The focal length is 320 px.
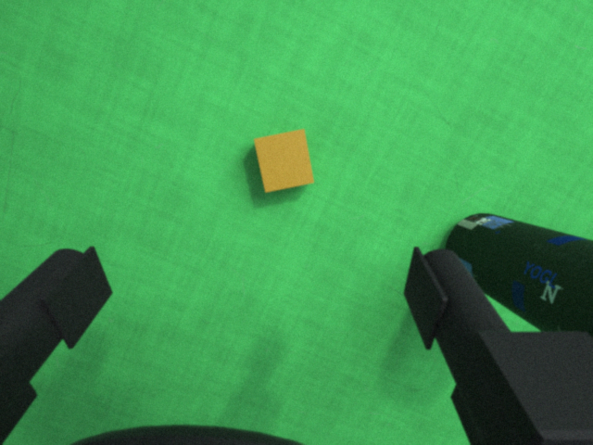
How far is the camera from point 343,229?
0.237 meters

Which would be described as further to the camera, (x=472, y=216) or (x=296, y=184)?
(x=472, y=216)

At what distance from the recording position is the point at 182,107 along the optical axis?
215mm

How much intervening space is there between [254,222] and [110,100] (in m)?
0.125

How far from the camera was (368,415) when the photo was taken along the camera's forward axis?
0.885 feet

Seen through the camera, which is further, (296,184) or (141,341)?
(141,341)

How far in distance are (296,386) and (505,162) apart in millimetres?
236

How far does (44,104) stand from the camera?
0.690ft

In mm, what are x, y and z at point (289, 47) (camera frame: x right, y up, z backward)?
(-5, 116, -211)

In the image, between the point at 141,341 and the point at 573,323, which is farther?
the point at 141,341

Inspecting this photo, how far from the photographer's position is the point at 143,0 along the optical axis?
20.1 centimetres

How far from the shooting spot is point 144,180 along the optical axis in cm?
22.3

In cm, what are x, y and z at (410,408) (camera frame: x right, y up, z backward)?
(9.7, -15.8, -27.0)

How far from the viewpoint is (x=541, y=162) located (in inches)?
9.20

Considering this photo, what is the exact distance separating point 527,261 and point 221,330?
8.14 inches

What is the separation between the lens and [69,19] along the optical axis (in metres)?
0.201

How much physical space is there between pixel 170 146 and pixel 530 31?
0.258 meters
